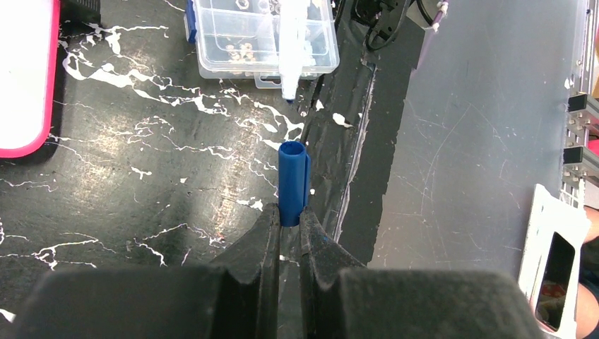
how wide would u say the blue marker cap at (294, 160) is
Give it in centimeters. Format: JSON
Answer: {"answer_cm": 1.3}
